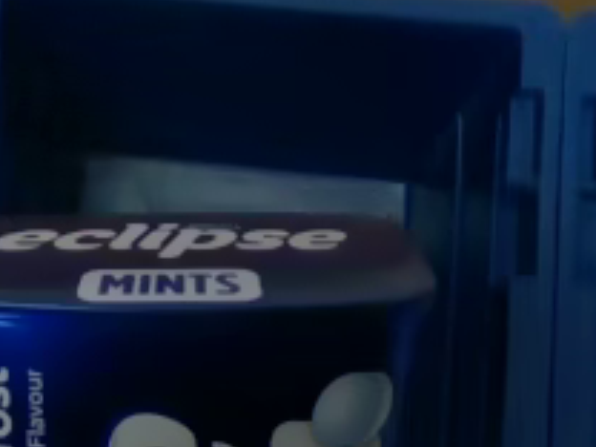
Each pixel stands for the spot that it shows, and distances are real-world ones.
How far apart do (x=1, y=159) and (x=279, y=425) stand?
0.117 m

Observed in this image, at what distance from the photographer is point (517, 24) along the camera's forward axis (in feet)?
0.533

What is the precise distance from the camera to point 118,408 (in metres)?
0.060

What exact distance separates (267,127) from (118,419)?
0.147m

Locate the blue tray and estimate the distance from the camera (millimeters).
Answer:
(545, 50), 161 millimeters

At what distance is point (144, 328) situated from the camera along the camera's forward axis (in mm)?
59

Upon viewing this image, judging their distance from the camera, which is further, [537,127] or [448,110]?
[448,110]

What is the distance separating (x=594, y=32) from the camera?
16.4 centimetres

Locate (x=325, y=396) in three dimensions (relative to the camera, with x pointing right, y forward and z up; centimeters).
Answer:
(0.2, 6.2, -1.1)

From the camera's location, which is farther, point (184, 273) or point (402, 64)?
point (402, 64)

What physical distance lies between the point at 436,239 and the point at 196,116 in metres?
0.056

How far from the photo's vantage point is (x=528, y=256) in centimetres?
15.3

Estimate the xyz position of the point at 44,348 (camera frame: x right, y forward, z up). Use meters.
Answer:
(-0.016, 0.059, -0.008)

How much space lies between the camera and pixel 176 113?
20.0 cm

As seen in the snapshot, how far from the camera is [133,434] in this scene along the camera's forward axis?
0.061 metres

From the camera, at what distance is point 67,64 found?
0.182 m

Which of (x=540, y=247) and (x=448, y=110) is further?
(x=448, y=110)
